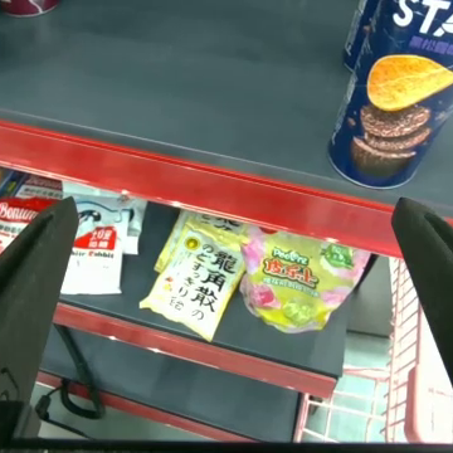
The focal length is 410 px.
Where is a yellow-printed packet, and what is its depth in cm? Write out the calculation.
Pixel: (204, 266)
Edges: (175, 320), (214, 237)
Span in pixels = √((214 - 175)² + (320 - 237)²) = 92 px
Real span ≈ 16.3 cm
Depth = focal length · real span / span in pixels = 410 · 16.3 / 92 = 72.6 cm
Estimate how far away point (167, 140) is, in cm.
32.2
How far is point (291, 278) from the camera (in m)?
0.593
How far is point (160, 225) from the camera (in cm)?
78.4
